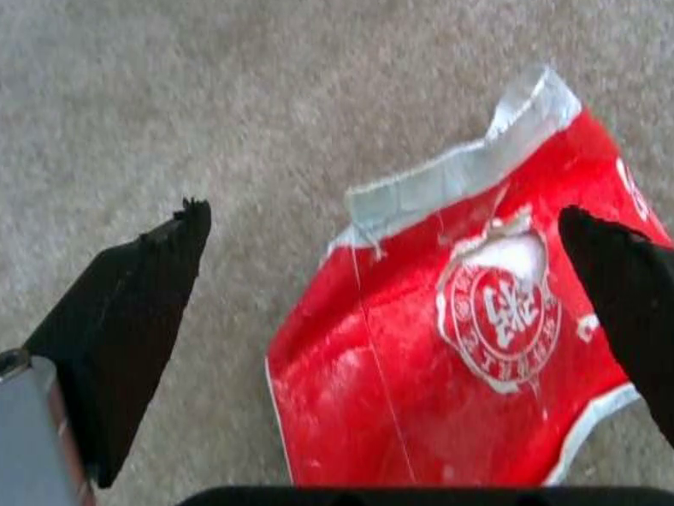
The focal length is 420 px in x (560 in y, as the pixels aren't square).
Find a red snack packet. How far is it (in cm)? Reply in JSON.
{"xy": [439, 357], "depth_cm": 12.7}
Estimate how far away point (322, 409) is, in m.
0.125
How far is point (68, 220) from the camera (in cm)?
18.4
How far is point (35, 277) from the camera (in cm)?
17.5
